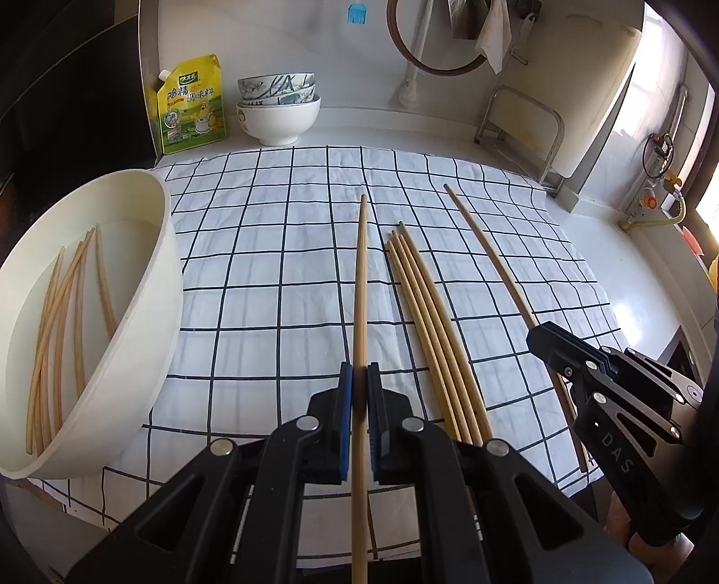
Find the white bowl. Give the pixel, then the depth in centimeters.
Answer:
(153, 315), 11.8 centimeters

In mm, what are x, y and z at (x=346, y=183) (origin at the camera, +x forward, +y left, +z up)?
(318, 16, 146)

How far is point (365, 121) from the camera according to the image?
0.459 metres

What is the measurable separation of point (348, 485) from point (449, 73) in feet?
1.898

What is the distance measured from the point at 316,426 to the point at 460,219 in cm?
29.8

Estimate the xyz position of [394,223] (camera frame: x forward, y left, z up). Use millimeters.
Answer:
(281, -38, 83)

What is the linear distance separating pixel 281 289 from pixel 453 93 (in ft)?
1.781

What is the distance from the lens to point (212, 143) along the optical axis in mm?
381

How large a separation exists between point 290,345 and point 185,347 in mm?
81

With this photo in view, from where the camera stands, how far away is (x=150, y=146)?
12.27 inches

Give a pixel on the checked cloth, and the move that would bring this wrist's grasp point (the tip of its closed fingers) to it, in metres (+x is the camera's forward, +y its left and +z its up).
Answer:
(279,288), offset (0.082, 0.063, 0.045)

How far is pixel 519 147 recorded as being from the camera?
471 millimetres

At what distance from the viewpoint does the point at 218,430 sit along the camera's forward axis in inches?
5.62

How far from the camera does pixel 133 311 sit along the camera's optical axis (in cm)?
9.7

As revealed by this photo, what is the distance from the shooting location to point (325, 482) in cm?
6.5

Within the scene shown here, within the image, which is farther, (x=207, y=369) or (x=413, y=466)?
(x=207, y=369)

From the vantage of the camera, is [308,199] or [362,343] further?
[308,199]

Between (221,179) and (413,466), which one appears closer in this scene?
(413,466)

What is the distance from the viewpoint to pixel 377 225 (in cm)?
27.4
